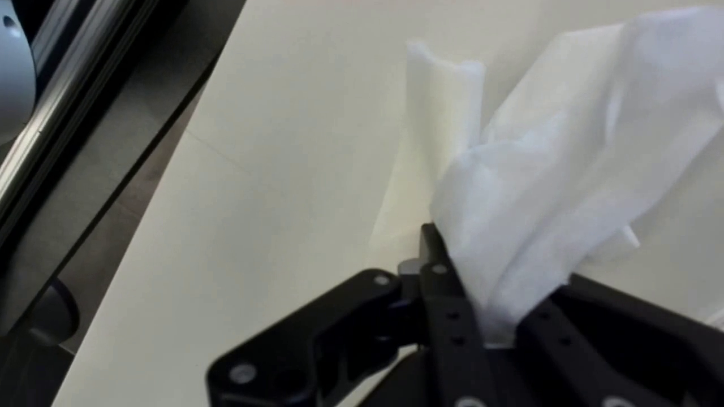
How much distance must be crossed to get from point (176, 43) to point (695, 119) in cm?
32.3

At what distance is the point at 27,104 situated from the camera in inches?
12.01

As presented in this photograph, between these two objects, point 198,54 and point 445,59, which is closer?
point 445,59

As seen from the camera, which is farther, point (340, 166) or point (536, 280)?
point (340, 166)

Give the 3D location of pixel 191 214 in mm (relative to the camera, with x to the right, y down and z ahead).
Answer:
(-106, 6, 253)

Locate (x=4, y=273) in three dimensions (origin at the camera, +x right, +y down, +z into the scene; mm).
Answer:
(-376, 72, 434)

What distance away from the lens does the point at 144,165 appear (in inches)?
14.65

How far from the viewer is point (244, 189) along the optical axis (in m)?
0.240

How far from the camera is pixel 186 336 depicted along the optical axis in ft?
0.953

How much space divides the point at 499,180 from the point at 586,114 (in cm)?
3.3

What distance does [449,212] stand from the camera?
5.55 inches

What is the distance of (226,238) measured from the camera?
255 mm

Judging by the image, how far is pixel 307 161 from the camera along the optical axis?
0.228m

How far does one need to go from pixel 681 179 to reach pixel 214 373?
0.727 ft

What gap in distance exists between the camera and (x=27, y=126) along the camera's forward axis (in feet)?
1.046

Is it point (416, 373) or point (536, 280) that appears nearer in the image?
point (416, 373)

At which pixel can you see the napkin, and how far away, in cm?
(543,186), 12.7 cm

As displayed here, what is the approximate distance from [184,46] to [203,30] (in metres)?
0.021
